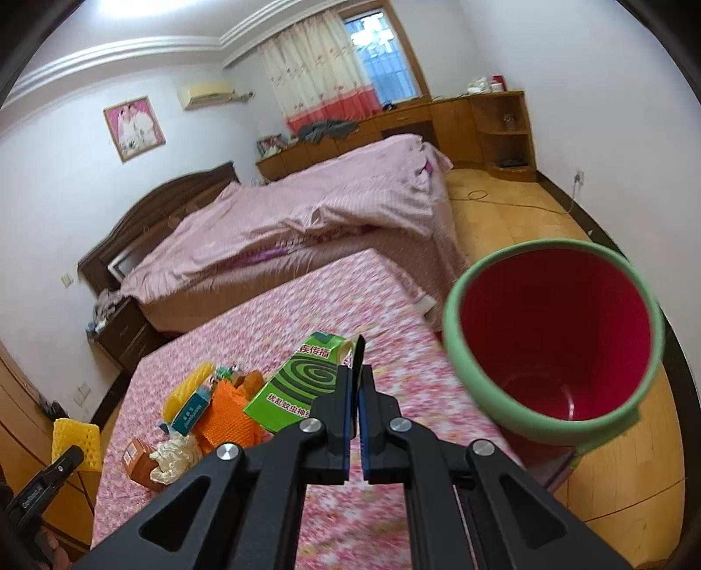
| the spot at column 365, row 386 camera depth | 105 millimetres. |
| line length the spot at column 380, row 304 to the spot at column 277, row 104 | 3810 millimetres. |
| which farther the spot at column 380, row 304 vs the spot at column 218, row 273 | The spot at column 218, row 273. |
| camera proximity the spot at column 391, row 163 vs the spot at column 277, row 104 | The spot at column 391, row 163. |
